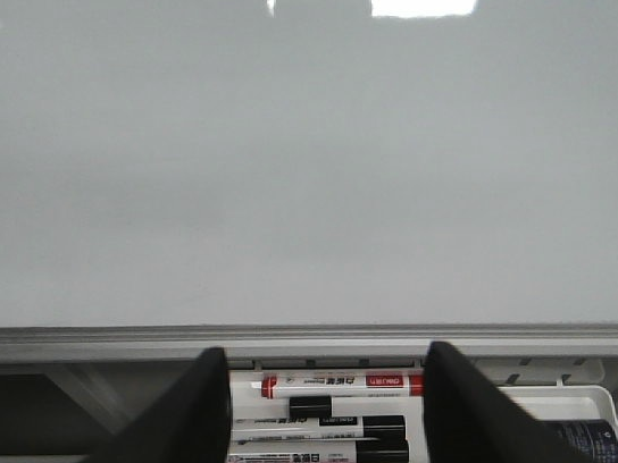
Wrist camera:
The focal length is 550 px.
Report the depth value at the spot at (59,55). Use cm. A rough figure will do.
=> 24
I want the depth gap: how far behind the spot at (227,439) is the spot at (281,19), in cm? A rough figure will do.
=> 12
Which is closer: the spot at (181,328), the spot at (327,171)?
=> spot at (327,171)
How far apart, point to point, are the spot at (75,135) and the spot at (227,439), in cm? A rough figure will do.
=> 19
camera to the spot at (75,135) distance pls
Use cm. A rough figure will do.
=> 26
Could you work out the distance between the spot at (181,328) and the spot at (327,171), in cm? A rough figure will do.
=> 12
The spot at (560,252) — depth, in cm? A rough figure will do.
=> 27
